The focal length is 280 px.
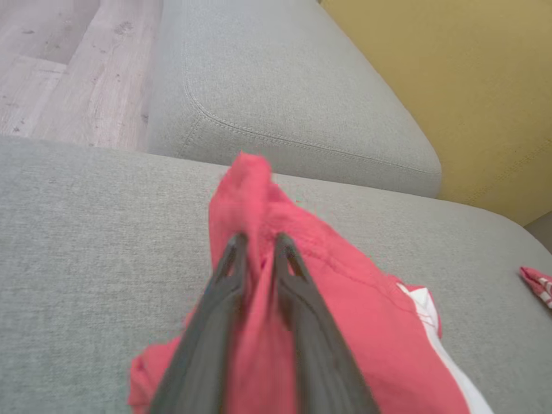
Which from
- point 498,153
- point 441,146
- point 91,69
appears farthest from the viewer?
point 91,69

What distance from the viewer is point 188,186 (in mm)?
230

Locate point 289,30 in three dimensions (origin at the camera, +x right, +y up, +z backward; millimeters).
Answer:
(31, 416, -676)

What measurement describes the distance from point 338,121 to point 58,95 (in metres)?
0.79

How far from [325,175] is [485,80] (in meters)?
0.43

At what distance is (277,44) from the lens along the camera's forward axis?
0.58 m

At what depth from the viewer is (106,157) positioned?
21.9 cm

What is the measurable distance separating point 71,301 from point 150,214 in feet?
0.24

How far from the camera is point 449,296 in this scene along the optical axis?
27.1 cm

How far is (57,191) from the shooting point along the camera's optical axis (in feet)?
0.59

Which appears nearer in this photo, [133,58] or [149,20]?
[133,58]

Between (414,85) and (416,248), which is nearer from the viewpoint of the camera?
(416,248)

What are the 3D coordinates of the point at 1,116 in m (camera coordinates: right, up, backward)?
(-0.682, 0.228, -0.644)

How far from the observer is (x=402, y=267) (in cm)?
27.0

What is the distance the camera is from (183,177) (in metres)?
0.24

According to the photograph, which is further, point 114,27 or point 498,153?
point 114,27

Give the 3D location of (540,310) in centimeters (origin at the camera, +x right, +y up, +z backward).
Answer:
(31.9, -12.5, -33.7)

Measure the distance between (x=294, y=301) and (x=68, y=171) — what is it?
204 mm

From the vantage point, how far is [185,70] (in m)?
0.44

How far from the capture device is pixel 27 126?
0.66 meters

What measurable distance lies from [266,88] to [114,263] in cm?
38.1

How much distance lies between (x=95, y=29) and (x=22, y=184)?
121.8 centimetres

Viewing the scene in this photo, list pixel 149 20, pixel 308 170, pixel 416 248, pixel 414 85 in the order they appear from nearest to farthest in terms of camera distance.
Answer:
pixel 416 248
pixel 308 170
pixel 414 85
pixel 149 20
